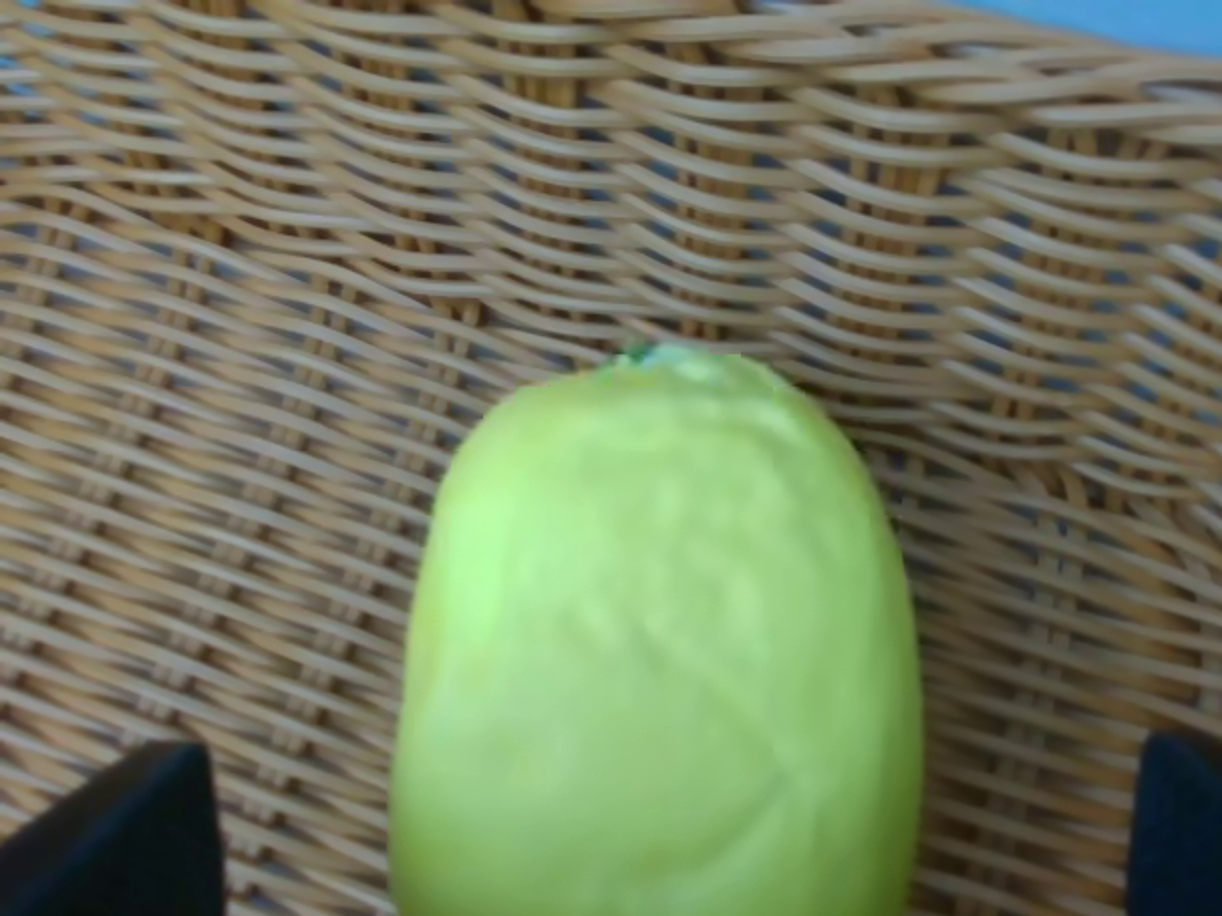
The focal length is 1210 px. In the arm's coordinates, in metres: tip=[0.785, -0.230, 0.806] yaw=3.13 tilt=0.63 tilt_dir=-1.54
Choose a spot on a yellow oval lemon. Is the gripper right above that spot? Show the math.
Yellow oval lemon: pixel (661, 687)
Where the gripper would land: (689, 801)
Offset right in the image ≈ -0.003 m
Offset up in the image ≈ 0.011 m
Image right, in the arm's axes = (cos(yaw), sin(yaw)) = (cos(3.13), sin(3.13)) = (-1.000, 0.012)
Image up, in the arm's axes = (-sin(yaw), cos(yaw)) = (-0.012, -1.000)
Move = offset right · image right + offset up · image up = -0.003 · (-1.000, 0.012) + 0.011 · (-0.012, -1.000) = (0.003, -0.011) m
Target = tip + move = (0.785, -0.230) + (0.003, -0.011) = (0.788, -0.241) m
Length of the move = √(0.003² + (-0.011)²) = 0.011 m
Lined up (within 0.02 m)? 0.011 < 0.02, so yes
